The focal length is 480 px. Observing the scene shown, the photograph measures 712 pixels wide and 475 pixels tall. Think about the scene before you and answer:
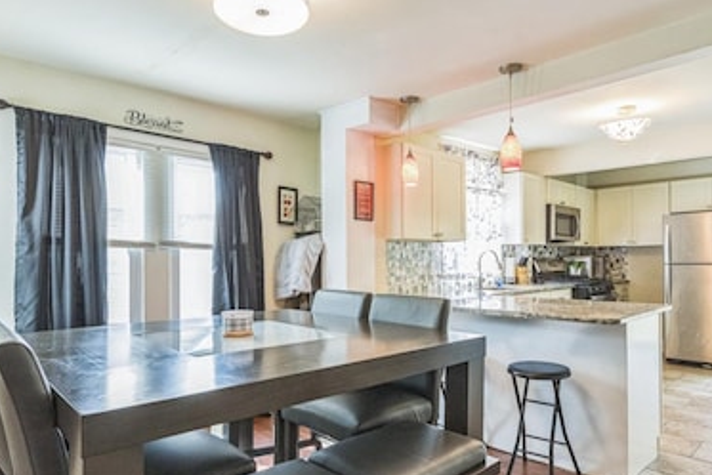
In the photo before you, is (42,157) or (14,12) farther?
(42,157)

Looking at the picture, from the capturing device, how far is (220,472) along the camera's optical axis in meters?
1.53

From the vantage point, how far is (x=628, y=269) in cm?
633

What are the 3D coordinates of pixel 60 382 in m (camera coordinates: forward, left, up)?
(1.19, 0.72, -0.36)

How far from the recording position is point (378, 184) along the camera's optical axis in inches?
161

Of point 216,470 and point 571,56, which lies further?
point 571,56

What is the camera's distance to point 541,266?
5.91m

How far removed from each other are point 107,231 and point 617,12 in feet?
10.7

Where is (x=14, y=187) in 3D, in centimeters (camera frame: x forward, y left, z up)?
(294, 201, 29)

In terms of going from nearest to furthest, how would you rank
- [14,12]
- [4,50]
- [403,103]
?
[14,12]
[4,50]
[403,103]

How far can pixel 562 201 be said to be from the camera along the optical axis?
5.77 m

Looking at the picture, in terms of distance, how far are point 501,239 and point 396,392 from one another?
12.1ft

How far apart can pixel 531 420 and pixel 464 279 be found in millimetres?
2103

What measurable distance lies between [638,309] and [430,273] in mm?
2001

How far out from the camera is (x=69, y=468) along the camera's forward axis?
1037 millimetres

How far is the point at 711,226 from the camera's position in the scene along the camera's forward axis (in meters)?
5.14

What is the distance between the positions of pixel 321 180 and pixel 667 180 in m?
4.42

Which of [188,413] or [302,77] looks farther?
[302,77]

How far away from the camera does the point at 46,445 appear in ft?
3.53

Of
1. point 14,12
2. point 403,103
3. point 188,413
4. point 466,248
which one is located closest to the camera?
point 188,413

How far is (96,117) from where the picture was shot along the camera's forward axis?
329 centimetres

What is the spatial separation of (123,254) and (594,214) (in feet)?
18.8

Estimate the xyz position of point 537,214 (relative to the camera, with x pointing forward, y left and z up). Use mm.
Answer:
(5427, -2115, 251)
